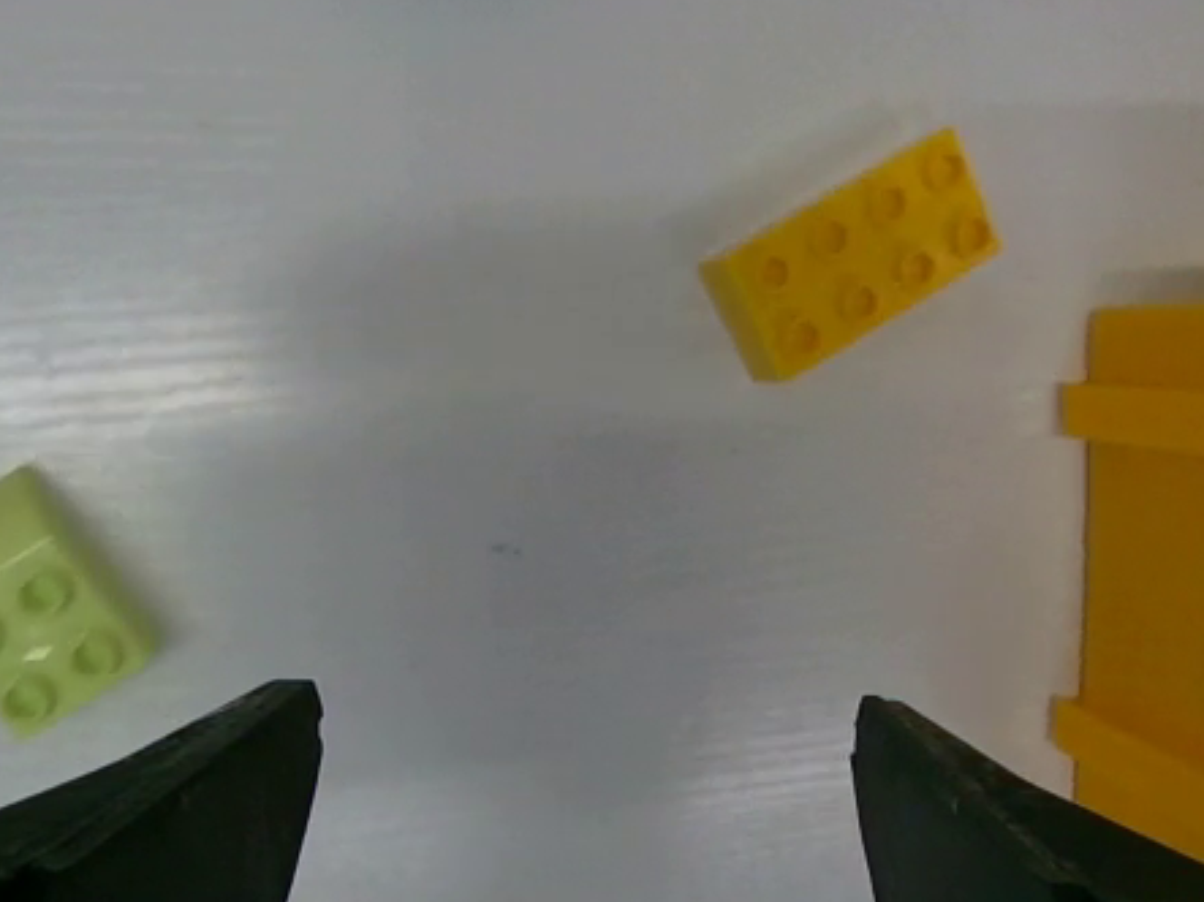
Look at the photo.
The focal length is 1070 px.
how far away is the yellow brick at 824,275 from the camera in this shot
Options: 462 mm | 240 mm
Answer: 240 mm
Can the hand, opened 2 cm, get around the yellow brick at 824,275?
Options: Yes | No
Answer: No
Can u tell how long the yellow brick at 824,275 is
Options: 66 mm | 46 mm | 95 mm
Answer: 66 mm
